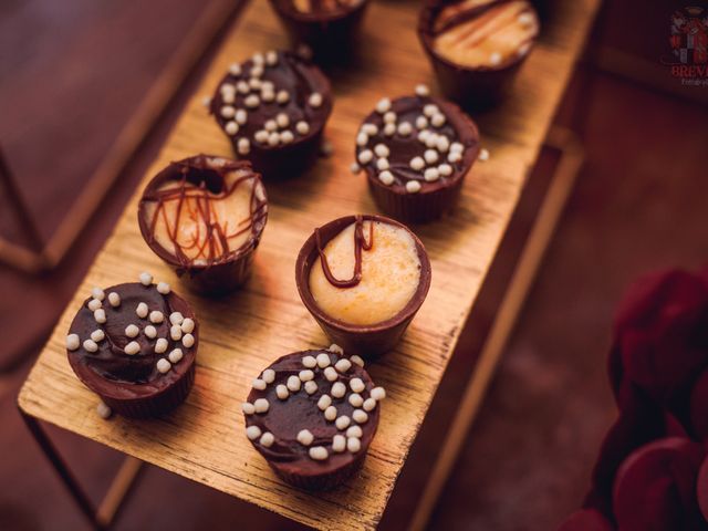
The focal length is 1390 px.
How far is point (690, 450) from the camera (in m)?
0.361
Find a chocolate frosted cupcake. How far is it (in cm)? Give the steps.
Location: (313, 416)
Endpoints: (290, 482), (337, 346)
Size in pixels = sqrt((337 - 290)^2 + (482 - 346)^2) = 144 px
Real size ≈ 3.9 cm
Distance = focal length * real size / size in pixels = 1390 * 3.9 / 144 = 37.6 cm
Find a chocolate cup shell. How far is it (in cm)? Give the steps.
Location: (206, 272)
Endpoints: (149, 181), (238, 287)
Size in pixels = sqrt((238 - 149)^2 + (287 - 181)^2) = 138 px
Real size ≈ 4.0 cm
Distance = focal length * real size / size in pixels = 1390 * 4.0 / 138 = 40.3 cm
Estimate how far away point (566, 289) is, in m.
0.530
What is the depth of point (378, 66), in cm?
47.3
